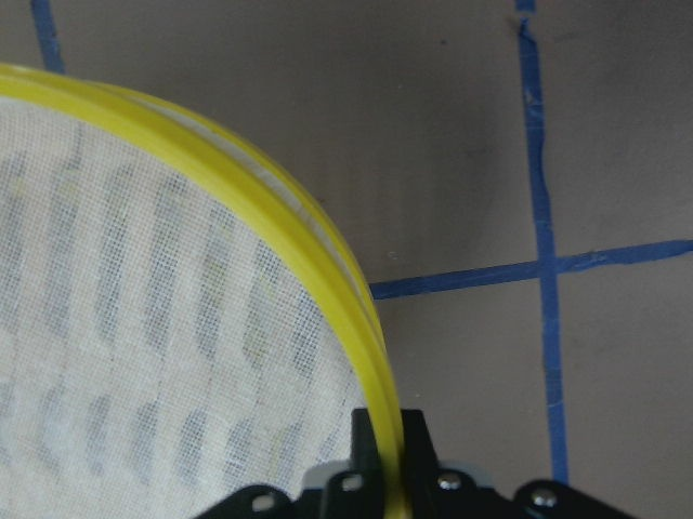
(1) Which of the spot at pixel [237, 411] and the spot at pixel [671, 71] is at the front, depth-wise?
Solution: The spot at pixel [237, 411] is closer.
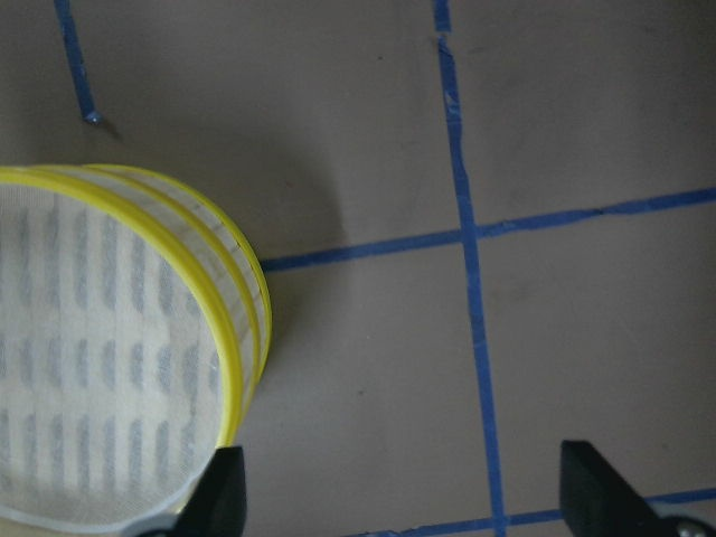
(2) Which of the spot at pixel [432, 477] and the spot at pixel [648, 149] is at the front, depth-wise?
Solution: The spot at pixel [648, 149] is closer.
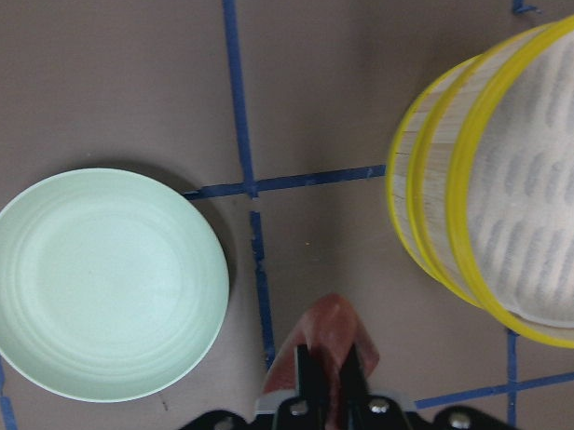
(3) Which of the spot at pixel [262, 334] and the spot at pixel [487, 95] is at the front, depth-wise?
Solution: The spot at pixel [487, 95] is closer.
